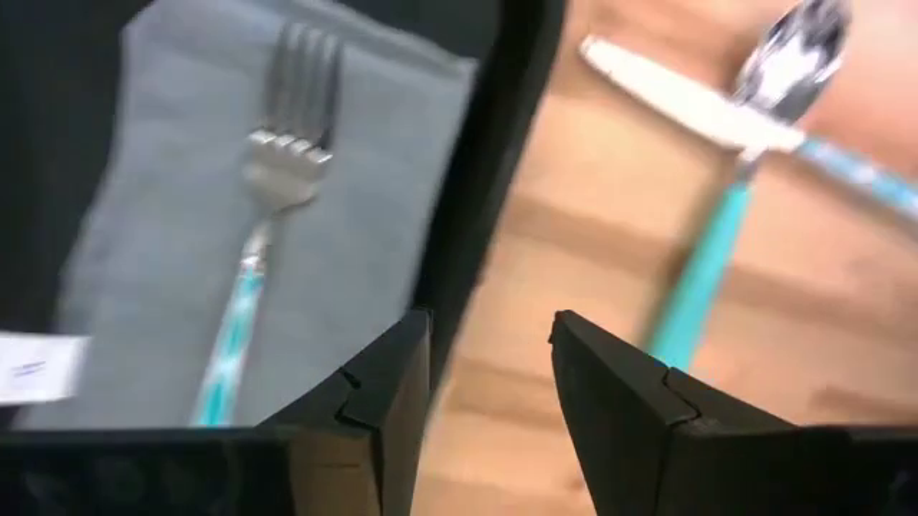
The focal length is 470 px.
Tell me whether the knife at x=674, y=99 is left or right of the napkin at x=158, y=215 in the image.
right
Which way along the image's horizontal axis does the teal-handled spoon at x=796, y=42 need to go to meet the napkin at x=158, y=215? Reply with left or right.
left
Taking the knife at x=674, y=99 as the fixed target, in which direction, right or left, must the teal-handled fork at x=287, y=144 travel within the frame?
right
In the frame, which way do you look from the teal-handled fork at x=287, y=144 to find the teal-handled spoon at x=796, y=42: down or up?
up
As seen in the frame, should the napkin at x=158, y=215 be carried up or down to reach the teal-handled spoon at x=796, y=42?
up
